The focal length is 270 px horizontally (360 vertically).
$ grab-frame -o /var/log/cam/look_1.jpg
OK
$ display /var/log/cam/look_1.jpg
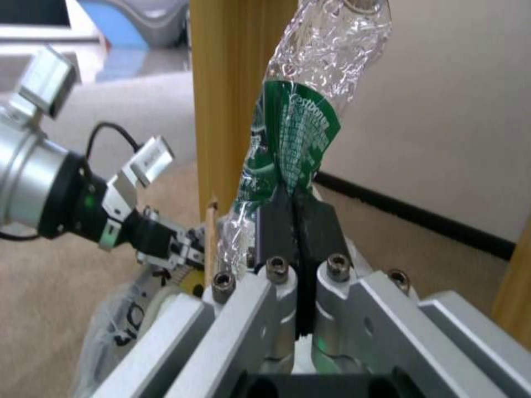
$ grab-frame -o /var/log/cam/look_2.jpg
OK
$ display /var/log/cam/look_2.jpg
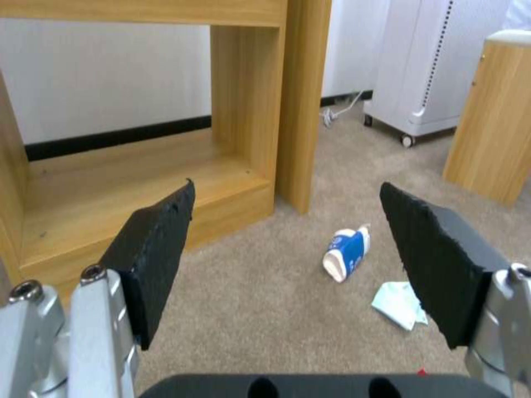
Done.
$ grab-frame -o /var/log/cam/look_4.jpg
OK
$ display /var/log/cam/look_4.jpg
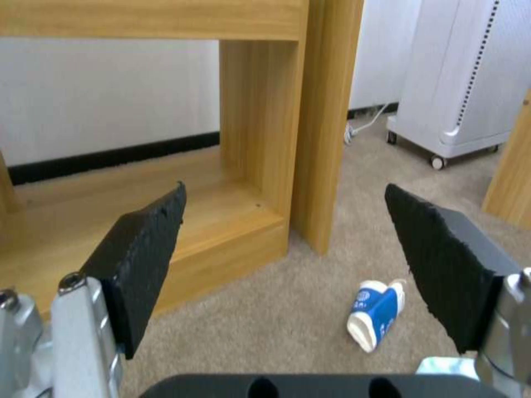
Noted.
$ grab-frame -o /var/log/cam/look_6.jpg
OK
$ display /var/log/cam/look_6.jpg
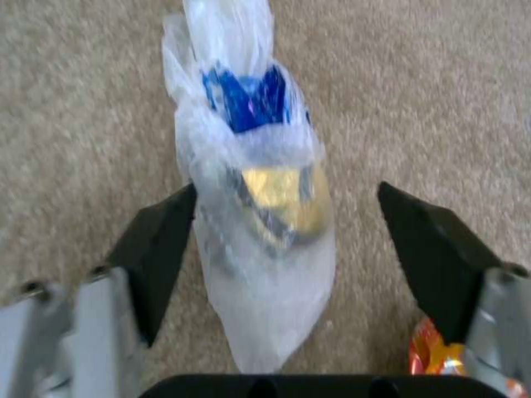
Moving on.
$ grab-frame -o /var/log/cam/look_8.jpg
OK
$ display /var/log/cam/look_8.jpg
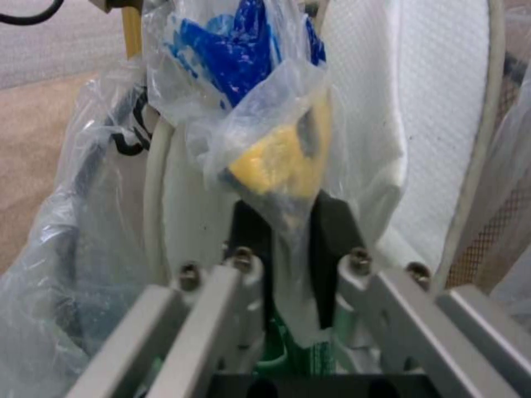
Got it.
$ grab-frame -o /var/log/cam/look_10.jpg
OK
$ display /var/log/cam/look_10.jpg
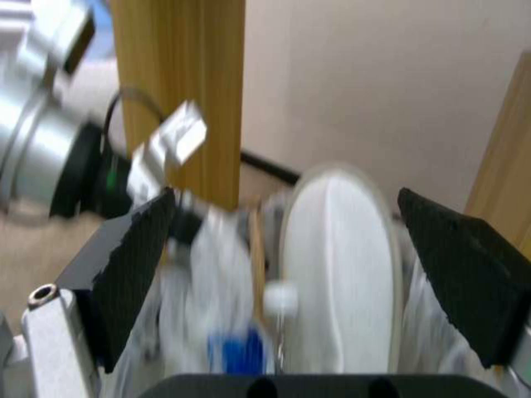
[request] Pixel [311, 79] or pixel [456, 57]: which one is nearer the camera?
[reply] Pixel [456, 57].
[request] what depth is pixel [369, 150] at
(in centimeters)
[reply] 96.1 cm.
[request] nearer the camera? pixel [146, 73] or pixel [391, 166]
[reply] Pixel [146, 73].
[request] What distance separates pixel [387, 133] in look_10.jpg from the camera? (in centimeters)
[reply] 91.3 cm.
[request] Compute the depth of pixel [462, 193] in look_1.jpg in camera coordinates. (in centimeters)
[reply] 90.8 cm.
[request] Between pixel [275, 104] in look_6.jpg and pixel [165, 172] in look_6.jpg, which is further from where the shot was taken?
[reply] Pixel [165, 172] in look_6.jpg.
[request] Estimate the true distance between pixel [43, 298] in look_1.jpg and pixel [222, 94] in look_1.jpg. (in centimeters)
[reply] 59.8 cm.
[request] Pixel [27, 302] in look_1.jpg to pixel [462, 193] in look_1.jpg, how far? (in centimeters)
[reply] 130.4 cm.
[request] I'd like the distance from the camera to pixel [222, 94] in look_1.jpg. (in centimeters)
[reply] 64.8 cm.
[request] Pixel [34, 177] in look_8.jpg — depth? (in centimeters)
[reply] 63.5 cm.
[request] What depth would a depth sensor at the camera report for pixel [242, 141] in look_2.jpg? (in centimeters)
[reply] 85.6 cm.
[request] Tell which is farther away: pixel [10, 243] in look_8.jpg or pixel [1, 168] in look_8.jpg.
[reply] Pixel [1, 168] in look_8.jpg.
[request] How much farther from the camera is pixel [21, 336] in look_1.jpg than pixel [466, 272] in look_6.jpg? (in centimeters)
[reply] 51.7 cm.
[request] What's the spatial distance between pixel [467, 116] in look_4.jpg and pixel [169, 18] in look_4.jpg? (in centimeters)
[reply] 120.4 cm.
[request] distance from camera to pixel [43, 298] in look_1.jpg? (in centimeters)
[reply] 67.8 cm.
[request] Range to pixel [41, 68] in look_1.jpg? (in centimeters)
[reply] 24.2 cm.
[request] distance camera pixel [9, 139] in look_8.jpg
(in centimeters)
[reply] 69.9 cm.
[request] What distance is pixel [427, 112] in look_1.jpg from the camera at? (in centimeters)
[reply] 91.2 cm.
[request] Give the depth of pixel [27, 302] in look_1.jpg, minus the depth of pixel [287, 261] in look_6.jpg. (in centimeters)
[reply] 55.7 cm.
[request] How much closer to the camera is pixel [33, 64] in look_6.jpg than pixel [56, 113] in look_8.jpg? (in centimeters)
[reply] 64.4 cm.
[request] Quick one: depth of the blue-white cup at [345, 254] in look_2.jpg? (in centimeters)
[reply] 62.7 cm.
